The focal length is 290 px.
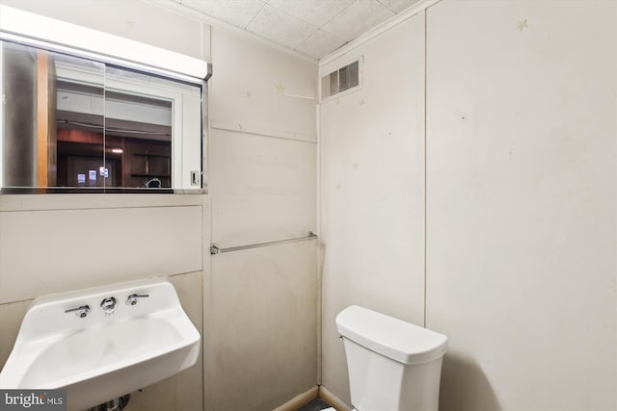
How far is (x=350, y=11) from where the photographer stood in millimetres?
1403

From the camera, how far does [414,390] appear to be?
44.9 inches

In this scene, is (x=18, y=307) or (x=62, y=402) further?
(x=18, y=307)

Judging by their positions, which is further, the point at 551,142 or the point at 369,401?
the point at 369,401

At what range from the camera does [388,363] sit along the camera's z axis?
1169mm

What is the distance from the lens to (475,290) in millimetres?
1215

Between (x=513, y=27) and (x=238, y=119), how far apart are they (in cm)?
128

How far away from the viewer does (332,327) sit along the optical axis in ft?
6.19

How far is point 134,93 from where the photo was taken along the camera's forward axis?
1244 millimetres

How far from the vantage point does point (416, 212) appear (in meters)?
1.41

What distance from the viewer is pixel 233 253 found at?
1.61m

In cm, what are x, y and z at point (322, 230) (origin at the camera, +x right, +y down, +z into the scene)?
(9, 17, 194)

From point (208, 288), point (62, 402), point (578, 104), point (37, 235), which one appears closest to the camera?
point (62, 402)

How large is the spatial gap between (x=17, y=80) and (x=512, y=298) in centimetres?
200

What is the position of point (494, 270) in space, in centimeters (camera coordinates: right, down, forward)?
(75, 26, 116)

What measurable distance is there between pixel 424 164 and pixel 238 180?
97 cm

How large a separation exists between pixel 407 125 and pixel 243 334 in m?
1.44

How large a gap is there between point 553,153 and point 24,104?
189 cm

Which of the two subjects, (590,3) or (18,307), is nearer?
(590,3)

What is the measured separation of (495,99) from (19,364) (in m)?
1.92

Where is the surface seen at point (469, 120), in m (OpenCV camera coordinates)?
(0.68, -0.36, 1.22)

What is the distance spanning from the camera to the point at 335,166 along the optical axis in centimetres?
183

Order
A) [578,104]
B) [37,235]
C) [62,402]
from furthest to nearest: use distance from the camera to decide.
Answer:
[37,235], [578,104], [62,402]
